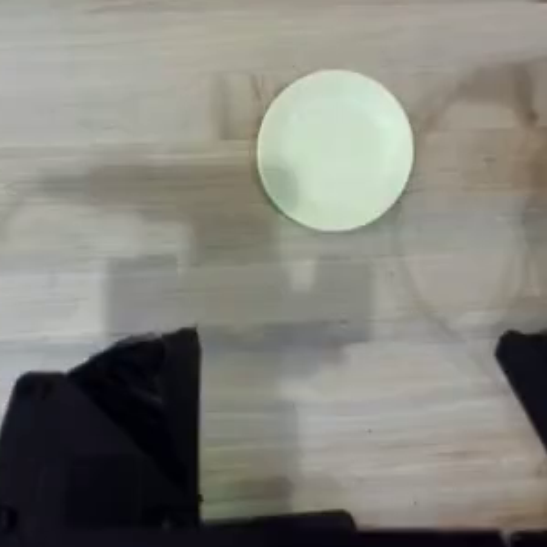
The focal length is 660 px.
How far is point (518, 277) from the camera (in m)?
0.507
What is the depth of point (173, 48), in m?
0.472
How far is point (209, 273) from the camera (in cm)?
49.1
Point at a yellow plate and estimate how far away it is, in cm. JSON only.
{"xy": [337, 142], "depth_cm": 48.3}
